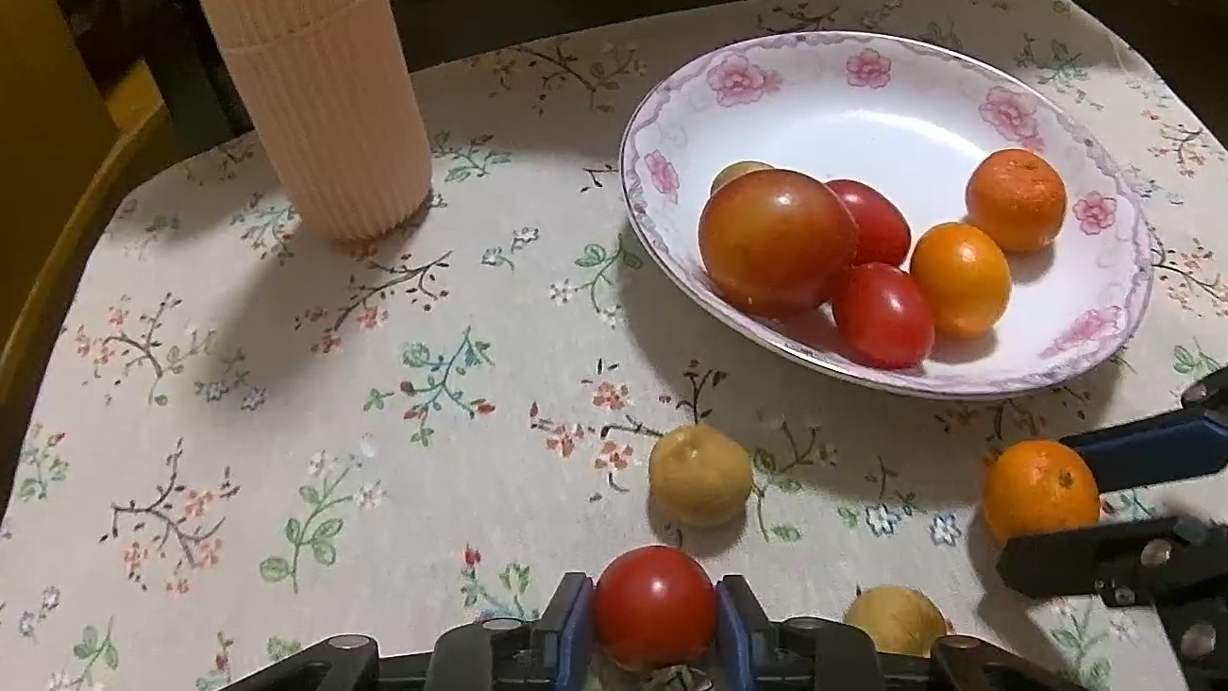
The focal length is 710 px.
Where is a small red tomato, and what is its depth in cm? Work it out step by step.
Position in the image: (652, 617)
Opposite edges: (643, 546), (666, 666)
Span in pixels = √((666 - 643)² + (666 - 546)²) = 122 px
Physical span ≈ 2.6 cm
Depth = focal length · physical span / span in pixels = 710 · 2.6 / 122 = 15.1 cm
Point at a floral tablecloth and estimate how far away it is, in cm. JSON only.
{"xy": [282, 397], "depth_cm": 21.1}
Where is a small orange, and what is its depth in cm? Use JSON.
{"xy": [1041, 490], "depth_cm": 15.7}
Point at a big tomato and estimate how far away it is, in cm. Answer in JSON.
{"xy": [775, 239], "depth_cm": 17.4}
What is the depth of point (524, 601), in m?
0.177
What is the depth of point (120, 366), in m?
0.221
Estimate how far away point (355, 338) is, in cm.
22.4
